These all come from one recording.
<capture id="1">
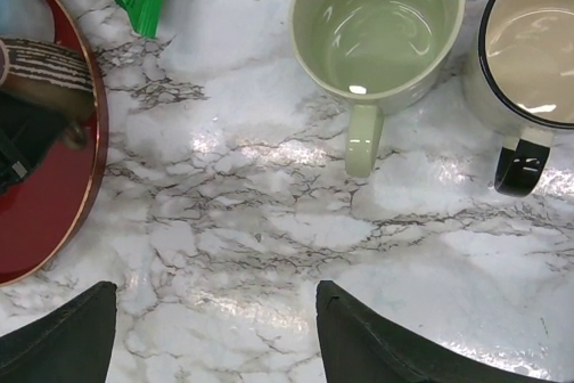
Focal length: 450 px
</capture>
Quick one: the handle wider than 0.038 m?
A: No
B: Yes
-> A
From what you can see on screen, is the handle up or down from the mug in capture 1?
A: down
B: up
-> A
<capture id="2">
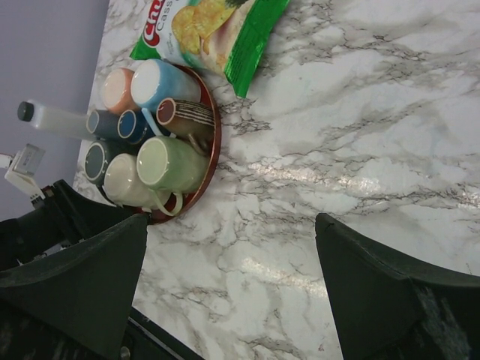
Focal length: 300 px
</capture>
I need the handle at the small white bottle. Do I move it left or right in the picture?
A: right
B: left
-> B
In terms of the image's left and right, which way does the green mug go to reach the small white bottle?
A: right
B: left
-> B
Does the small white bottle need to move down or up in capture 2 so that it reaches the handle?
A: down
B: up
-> A
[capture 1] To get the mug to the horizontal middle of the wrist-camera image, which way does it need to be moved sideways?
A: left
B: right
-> A
